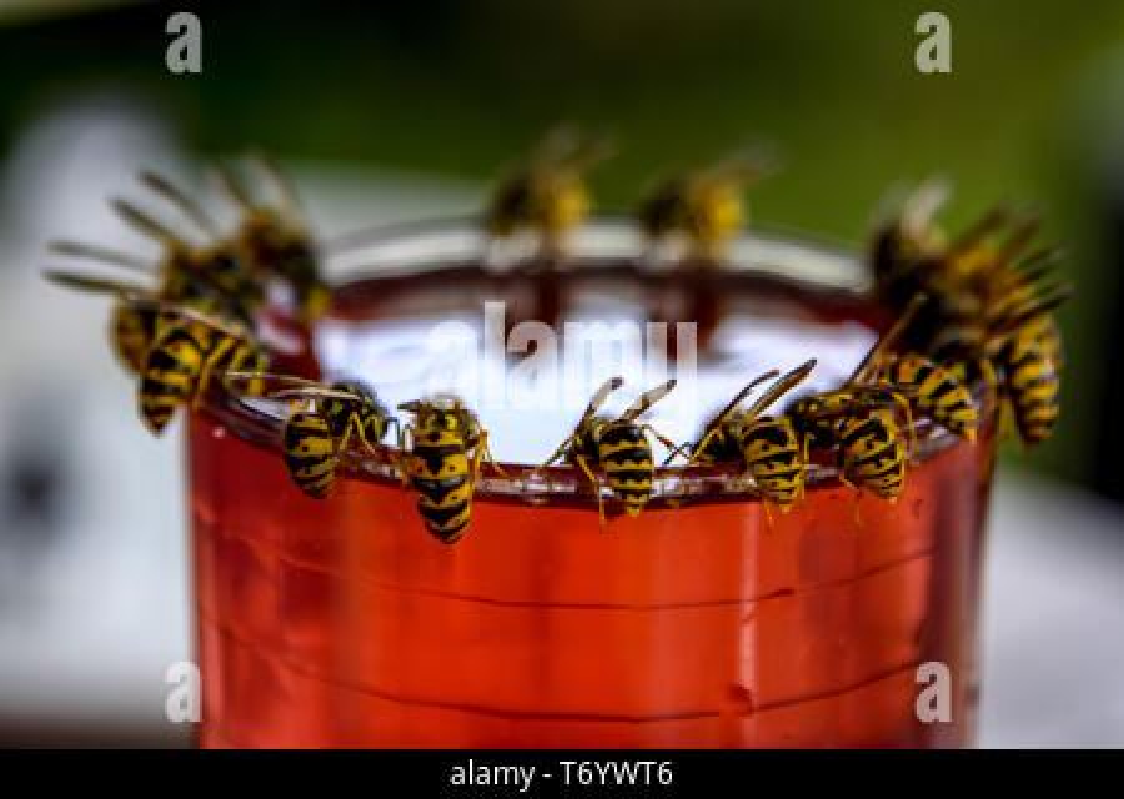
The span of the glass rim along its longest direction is 69 mm.
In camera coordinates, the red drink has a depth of 171 mm.
